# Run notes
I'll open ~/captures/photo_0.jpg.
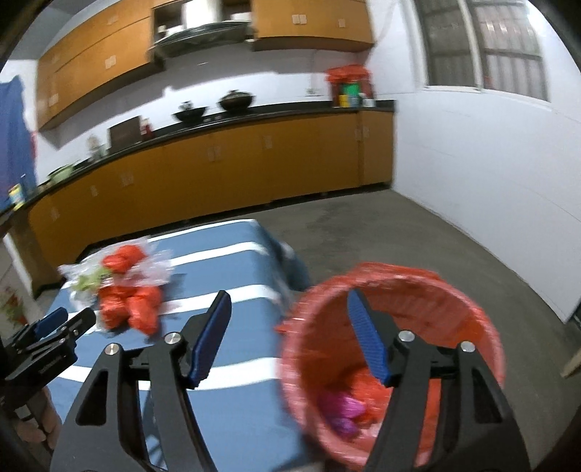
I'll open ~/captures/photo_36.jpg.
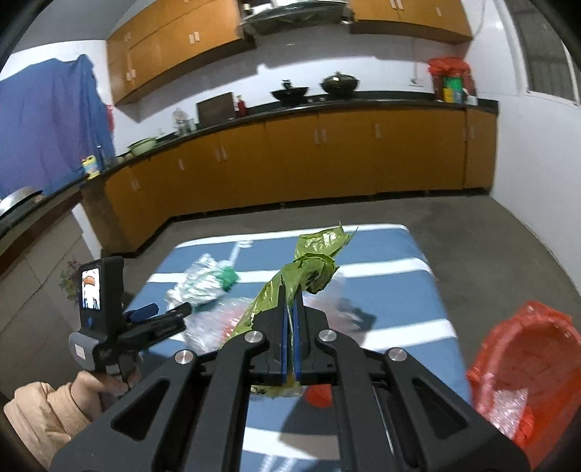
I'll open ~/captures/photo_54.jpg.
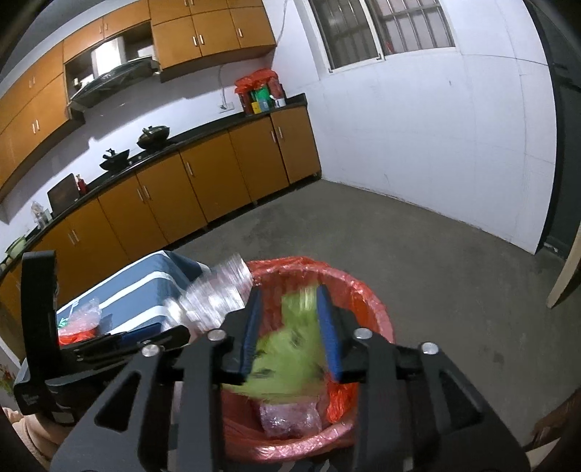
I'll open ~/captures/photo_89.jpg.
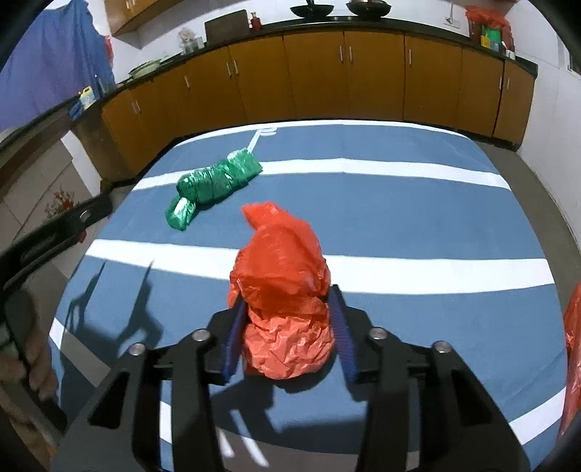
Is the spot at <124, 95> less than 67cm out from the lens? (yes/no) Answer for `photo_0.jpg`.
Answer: No.
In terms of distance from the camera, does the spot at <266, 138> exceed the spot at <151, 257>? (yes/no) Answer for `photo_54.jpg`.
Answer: Yes.
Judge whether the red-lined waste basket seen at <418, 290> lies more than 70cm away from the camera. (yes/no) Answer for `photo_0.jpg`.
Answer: No.
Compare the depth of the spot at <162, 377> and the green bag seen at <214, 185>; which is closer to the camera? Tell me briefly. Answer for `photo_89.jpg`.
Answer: The spot at <162, 377> is closer to the camera.
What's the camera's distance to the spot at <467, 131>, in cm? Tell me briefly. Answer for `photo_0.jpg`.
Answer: Roughly 96.2cm.
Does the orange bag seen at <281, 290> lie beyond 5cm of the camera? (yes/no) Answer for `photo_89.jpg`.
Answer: Yes.
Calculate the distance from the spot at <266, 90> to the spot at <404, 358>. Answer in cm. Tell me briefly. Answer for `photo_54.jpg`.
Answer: approx 230.9cm
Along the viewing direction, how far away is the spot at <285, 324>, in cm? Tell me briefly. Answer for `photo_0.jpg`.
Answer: It's 26.4cm away.
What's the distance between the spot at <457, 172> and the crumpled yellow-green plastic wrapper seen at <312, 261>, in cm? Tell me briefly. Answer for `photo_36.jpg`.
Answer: Around 186.9cm, point to point.
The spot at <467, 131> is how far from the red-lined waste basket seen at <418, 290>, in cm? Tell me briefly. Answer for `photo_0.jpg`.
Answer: Approximately 135.9cm.
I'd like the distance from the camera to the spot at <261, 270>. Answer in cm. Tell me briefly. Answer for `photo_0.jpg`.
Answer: It's about 37.3cm away.
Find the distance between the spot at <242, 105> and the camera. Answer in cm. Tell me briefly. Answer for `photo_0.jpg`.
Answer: The spot at <242, 105> sits about 155.0cm away.
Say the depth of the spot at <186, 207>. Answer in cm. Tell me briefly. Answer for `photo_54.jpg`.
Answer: Roughly 160.7cm.
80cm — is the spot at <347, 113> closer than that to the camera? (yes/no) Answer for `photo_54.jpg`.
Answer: No.
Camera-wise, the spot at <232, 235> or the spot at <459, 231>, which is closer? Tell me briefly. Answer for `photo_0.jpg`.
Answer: the spot at <232, 235>
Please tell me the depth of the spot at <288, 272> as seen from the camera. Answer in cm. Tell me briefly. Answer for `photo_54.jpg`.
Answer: The camera is 33.4cm from the spot at <288, 272>.
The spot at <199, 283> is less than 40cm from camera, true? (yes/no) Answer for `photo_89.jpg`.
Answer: Yes.
